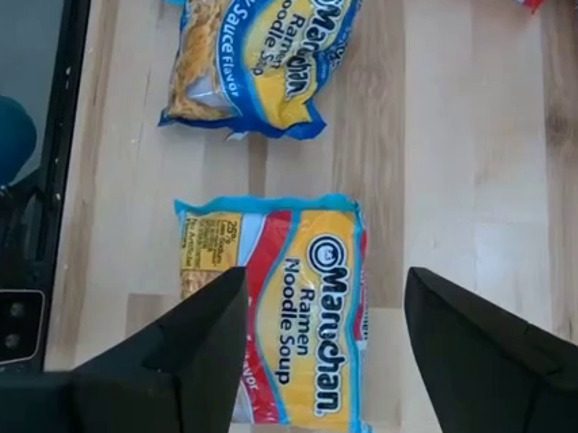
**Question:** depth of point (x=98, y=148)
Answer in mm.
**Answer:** Point (x=98, y=148) has a depth from the camera of 308 mm.

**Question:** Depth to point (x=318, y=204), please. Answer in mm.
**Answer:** From where the picture was taken, point (x=318, y=204) is about 259 mm away.

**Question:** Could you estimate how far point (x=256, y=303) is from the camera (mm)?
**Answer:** The camera's distance to point (x=256, y=303) comes out to 242 mm.

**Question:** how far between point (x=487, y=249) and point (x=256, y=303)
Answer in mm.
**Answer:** The Euclidean distance from point (x=487, y=249) to point (x=256, y=303) measures 145 mm.

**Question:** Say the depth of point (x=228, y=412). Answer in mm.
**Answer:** The camera is separated from point (x=228, y=412) by 85 mm.

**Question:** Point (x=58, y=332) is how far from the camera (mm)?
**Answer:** The camera's distance to point (x=58, y=332) comes out to 289 mm.

